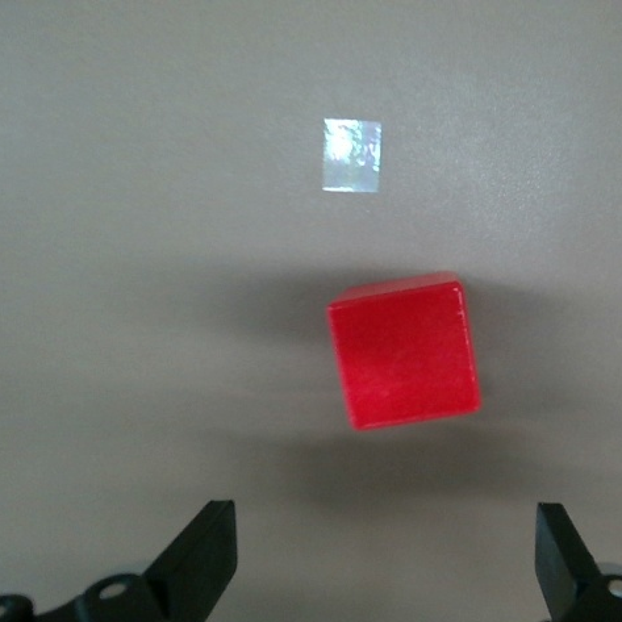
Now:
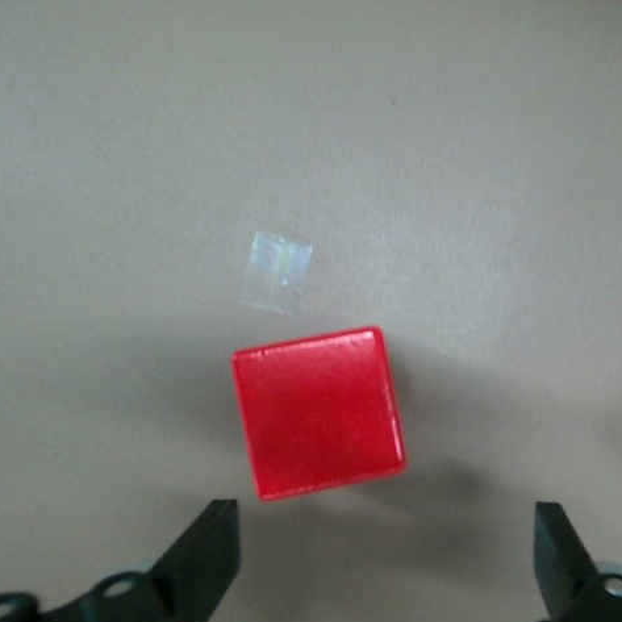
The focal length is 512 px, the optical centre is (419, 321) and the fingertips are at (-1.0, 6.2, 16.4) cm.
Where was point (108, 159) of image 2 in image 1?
[174, 71]
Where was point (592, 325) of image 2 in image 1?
out of view
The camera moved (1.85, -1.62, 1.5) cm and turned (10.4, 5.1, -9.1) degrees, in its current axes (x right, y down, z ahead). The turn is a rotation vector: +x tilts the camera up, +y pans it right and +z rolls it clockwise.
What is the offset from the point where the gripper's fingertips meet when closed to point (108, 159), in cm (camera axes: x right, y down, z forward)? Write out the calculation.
Same point in image 1: (174, 71)
Lens distortion: small
Corrected for the turn = (174, 71) rotated by (-10.4, -5.1, 9.1) degrees = (172, 133)
Disparity in x = 172 - 108 = 64 px
Pixels from centre = 172 - 419 = -247 px
Depth = (focal length × move right - pixels from centre × move ahead) / disparity = (512 × 1.85 - (-247) × 1.5) / 64 = (947.2 - (-370.5)) / 64 = 1317.7 / 64 = 20.6 cm
Right of the camera ≈ -12.7 cm
Down from the camera ≈ -6.6 cm
From the fingertips = (right, down, depth) - fingertips = (-12.7, -6.6, 20.6) - (-1.0, 6.2, 16.4) = (-11.7, -12.8, 4.2) cm
Is that point where the fingertips would close? no
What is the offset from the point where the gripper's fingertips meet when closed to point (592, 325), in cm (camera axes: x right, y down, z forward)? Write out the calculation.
Same point in image 1: out of view, so can't triangulate
Depth ≈ 22.1 cm
Right of the camera = (x - centre x) × depth / focal length = (592 - 419) × 22.1 / 512 = 7.5 cm
Down from the camera = (y - centre y) × depth / focal length = (325 - 321) × 22.1 / 512 = 0.2 cm
From the fingertips = (right, down, depth) - fingertips = (7.5, 0.2, 22.1) - (-1.0, 6.2, 16.4) = (8.5, -6.0, 5.7) cm
Is that point where the fingertips would close? no
